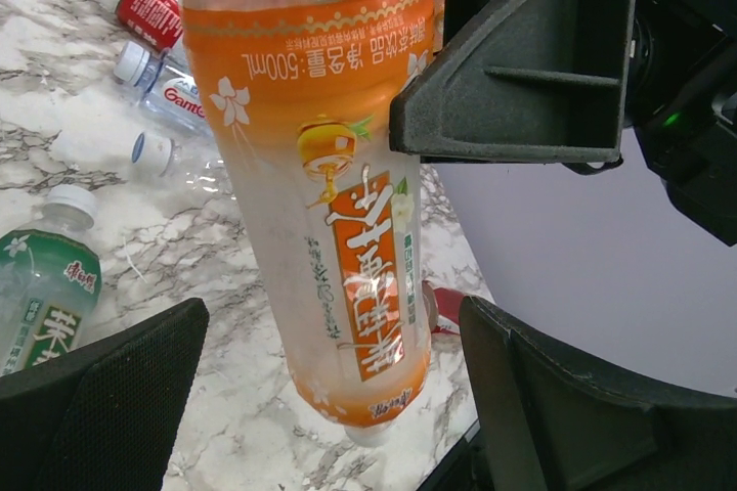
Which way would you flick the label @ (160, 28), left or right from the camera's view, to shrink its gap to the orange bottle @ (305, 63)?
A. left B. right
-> B
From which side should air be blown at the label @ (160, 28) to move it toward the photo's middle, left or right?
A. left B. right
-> A
